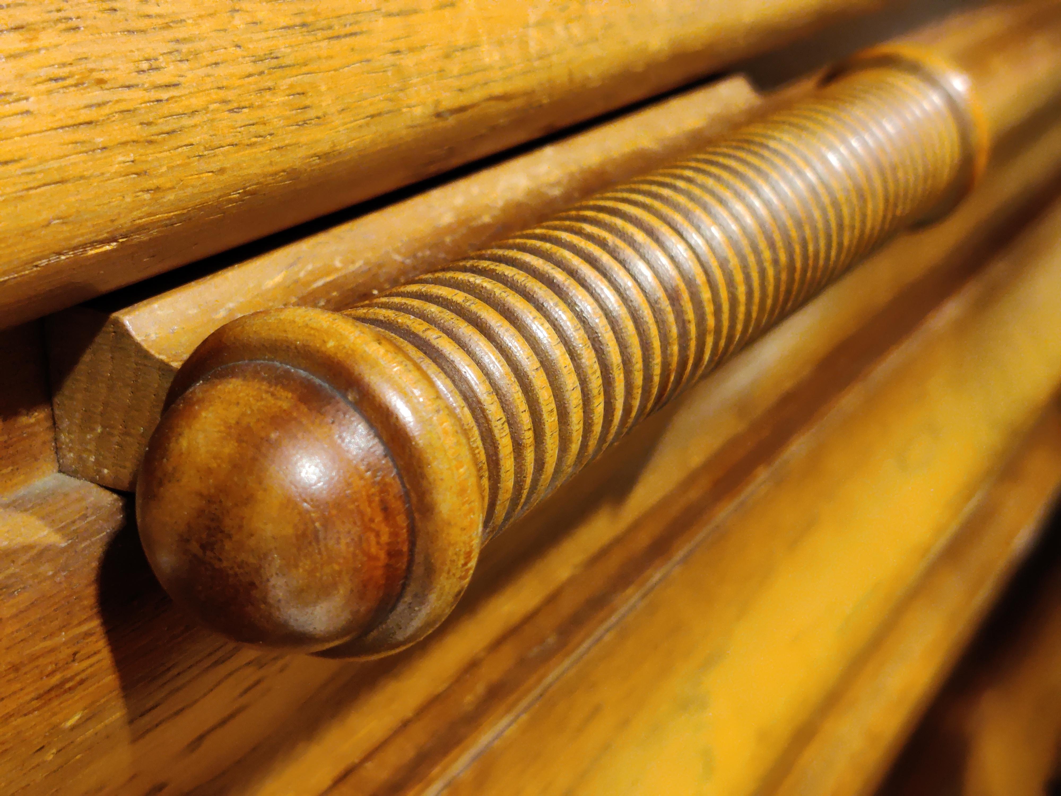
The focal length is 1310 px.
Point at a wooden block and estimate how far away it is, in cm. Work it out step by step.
Pixel: (341, 269)
Edge pixels: (54, 401), (744, 83)
Span in pixels = sqrt((744 - 54)**2 + (401 - 83)**2) = 760 px
Actual span ~ 7.8 cm
Distance = focal length * actual span / span in pixels = 1310 * 7.8 / 760 = 13.4 cm
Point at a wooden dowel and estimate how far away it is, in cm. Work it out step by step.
Pixel: (519, 367)
Edge pixels: (162, 578), (971, 100)
Span in pixels = sqrt((971 - 162)**2 + (578 - 100)**2) = 940 px
Actual span ~ 8.2 cm
Distance = focal length * actual span / span in pixels = 1310 * 8.2 / 940 = 11.4 cm
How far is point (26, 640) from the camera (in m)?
0.114
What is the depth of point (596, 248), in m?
0.129
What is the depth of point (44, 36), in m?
0.102
